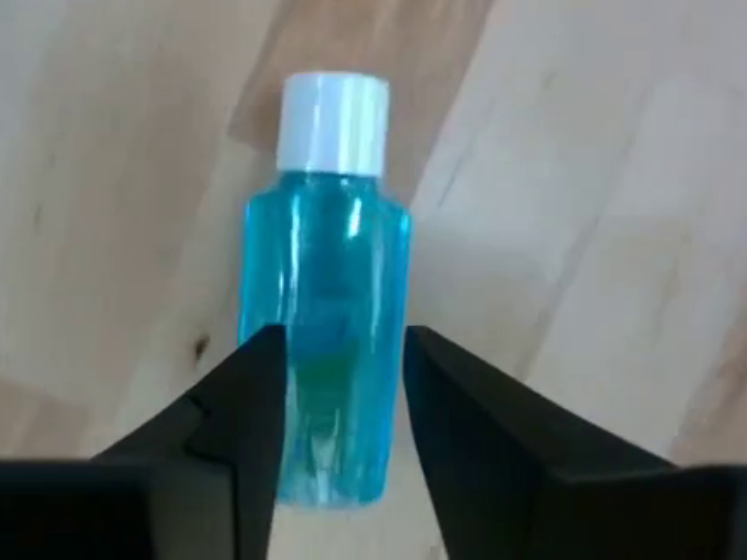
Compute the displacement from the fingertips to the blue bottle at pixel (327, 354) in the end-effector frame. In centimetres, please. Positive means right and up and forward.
-0.4, -0.3, 0.2
